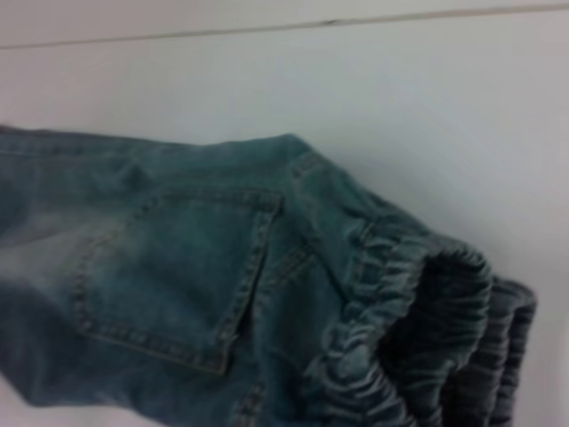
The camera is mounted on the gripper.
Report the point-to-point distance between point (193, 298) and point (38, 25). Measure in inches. 16.1 inches.
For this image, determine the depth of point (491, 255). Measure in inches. 11.2 inches.
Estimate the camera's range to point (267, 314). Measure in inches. 10.9 inches.
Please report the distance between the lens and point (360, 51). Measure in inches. 14.7 inches.
